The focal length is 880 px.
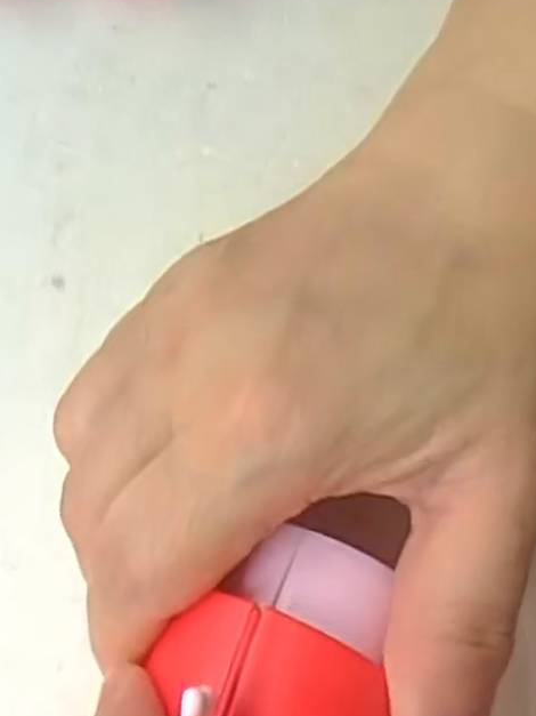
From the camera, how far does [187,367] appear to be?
15.9 cm

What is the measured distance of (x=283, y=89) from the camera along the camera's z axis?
23.4 cm

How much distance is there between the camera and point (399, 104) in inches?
7.38

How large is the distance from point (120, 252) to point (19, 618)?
0.089 meters

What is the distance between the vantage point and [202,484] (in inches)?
6.04

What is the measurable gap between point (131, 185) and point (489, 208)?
0.326ft

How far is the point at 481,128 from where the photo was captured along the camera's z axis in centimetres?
17.2

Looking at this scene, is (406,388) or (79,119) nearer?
(406,388)

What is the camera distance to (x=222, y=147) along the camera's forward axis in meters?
0.230

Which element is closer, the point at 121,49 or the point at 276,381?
the point at 276,381

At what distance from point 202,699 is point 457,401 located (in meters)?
0.062

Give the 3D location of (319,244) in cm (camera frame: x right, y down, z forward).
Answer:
(1.0, -2.1, 16.7)

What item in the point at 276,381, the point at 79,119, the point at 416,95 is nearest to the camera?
the point at 276,381

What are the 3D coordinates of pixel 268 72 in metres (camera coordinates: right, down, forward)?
(0.000, -0.078, 0.235)

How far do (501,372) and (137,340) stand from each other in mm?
70

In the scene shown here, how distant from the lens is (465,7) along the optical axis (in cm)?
19.3

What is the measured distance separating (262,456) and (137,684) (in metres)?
0.048

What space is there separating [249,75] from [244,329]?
4.11 inches

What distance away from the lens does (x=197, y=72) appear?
234 millimetres

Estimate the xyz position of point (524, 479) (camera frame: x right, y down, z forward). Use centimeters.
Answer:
(4.2, 1.9, 15.4)

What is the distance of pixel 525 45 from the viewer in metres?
0.174

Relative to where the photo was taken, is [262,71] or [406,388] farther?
[262,71]

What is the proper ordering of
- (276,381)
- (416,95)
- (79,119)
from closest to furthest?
(276,381) < (416,95) < (79,119)
